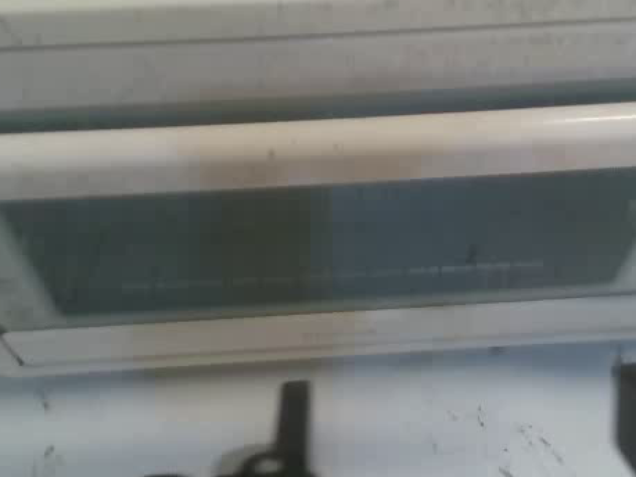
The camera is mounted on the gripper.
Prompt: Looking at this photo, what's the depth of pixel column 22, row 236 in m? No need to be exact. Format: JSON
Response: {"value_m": 0.43}

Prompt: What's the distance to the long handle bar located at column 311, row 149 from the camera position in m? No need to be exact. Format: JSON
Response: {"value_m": 0.29}

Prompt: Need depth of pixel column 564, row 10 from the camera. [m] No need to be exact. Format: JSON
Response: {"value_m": 0.31}

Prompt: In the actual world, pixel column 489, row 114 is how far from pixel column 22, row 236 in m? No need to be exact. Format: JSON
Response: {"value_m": 0.26}

